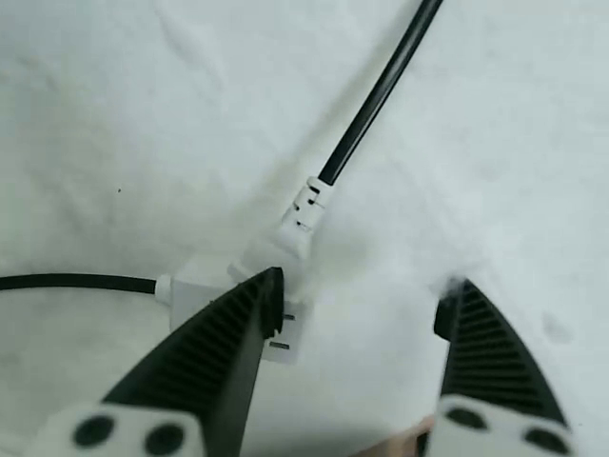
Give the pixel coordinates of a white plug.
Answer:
[297, 224]

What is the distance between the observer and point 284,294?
0.454 ft

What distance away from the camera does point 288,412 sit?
18.2 cm

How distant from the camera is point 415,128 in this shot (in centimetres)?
13.3

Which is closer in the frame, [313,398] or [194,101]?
[194,101]

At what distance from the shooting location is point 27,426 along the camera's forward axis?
19.9 centimetres

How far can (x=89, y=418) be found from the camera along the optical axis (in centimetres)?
7.4

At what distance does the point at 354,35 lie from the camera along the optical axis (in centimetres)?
12.4

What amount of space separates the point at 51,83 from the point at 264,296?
0.315 ft

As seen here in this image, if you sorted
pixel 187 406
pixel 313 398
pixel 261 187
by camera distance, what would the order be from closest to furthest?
pixel 187 406
pixel 261 187
pixel 313 398

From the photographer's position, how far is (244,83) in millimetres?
132

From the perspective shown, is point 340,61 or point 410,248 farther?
point 410,248

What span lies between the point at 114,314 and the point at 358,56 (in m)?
0.132

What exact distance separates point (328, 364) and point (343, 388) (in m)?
0.014

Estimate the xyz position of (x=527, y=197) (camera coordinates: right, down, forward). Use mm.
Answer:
(69, -10, 139)

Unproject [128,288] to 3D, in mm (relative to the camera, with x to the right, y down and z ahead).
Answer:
(-70, 22, 163)

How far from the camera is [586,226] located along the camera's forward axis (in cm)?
14.1

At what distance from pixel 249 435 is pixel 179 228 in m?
0.100
